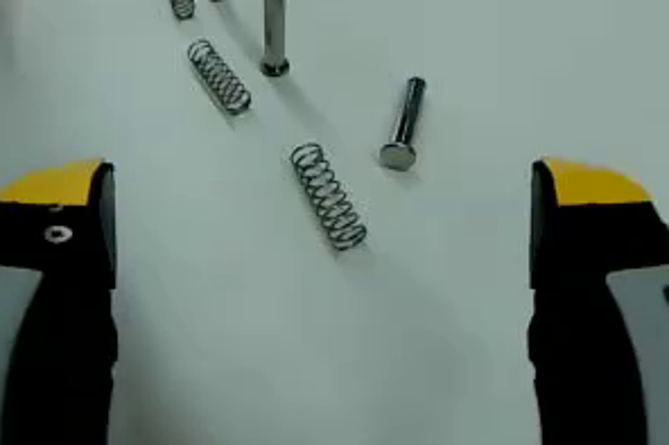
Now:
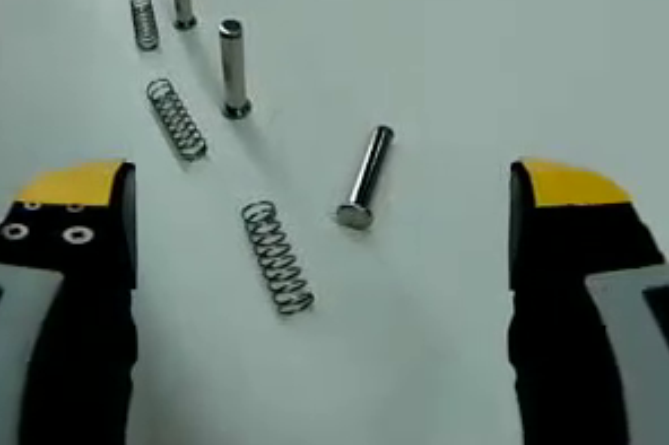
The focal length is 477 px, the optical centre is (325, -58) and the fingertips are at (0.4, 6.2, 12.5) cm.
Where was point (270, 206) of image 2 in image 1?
[317, 148]
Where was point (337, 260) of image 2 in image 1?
[382, 200]
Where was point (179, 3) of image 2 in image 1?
out of view
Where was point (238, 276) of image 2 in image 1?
[286, 218]
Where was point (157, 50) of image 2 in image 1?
[193, 18]
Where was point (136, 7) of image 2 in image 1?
out of view
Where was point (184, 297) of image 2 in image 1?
[223, 249]
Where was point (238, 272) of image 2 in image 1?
[286, 213]
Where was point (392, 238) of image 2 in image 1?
[426, 188]
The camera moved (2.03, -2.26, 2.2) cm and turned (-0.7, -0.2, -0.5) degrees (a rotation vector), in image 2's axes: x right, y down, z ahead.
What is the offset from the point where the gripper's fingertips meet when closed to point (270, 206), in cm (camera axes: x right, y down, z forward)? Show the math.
In image 1: (317, 148)
Lens distortion: too large to triangulate
Depth by eye ~ 19.5 cm
Right of the camera ~ -2.6 cm
Down from the camera ~ 12.2 cm
From the fingertips = (right, down, depth) - fingertips = (-2.6, 12.2, 19.5) - (0.4, 6.2, 12.5) = (-3.0, 6.0, 7.0) cm
Between the fingers? no
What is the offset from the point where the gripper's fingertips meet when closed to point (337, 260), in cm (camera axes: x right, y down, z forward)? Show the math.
In image 1: (382, 200)
Lens distortion: too large to triangulate
Depth by eye ~ 17.1 cm
Right of the camera ~ 0.5 cm
Down from the camera ~ 13.6 cm
From the fingertips = (right, down, depth) - fingertips = (0.5, 13.6, 17.1) - (0.4, 6.2, 12.5) = (0.1, 7.4, 4.6) cm
Between the fingers? no
